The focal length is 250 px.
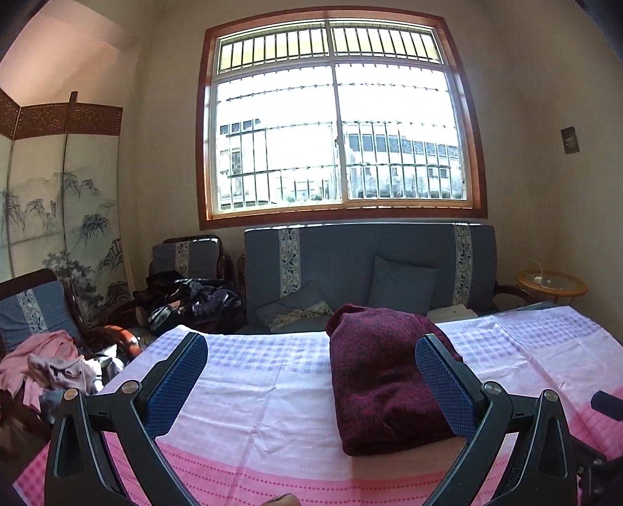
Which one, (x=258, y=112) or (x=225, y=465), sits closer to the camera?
(x=225, y=465)

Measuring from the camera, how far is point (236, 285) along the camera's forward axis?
140.4cm

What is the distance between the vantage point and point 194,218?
1450mm

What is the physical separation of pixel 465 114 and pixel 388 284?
4.222 feet

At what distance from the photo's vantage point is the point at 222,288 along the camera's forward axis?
42.35 inches

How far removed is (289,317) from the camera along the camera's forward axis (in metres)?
1.189

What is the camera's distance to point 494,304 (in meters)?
1.177

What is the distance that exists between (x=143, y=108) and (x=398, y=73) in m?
1.884

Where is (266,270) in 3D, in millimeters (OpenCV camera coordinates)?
(-240, 94, 1324)

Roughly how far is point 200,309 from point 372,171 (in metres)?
1.261

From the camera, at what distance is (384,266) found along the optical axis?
46.57 inches

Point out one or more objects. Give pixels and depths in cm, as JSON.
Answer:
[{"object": "grey-blue sofa", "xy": [370, 255], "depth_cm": 124.9}, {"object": "pink-and-lilac woven cloth", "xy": [249, 392], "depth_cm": 37.9}]

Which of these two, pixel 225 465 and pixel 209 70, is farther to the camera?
pixel 209 70

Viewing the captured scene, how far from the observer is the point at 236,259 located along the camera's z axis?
1460 millimetres

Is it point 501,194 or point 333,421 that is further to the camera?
point 501,194

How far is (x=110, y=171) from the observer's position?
1.239 m

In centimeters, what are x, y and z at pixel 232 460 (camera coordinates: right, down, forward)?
(-10.3, 26.7, 22.6)

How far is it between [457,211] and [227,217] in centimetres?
140.8
